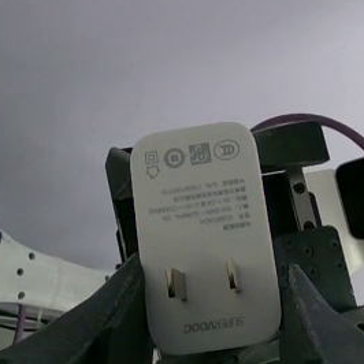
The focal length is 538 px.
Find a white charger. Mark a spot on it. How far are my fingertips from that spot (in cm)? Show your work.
Where the fingertips would meet: at (221, 270), depth ~ 14.9 cm
White charger: at (201, 223), depth ~ 12.9 cm
Ahead = object depth - fingertip depth = 12.9 - 14.9 = -2.0 cm
Right of the fingertips ~ -0.4 cm
Down from the fingertips ~ -1.3 cm
Total distance = sqrt(ahead**2 + right**2 + down**2) = sqrt((-2.0)**2 + (-0.4)**2 + (-1.3)**2) = 2.4 cm
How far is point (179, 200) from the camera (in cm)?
13.0
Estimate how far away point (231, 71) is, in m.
0.702
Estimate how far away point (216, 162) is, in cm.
13.2
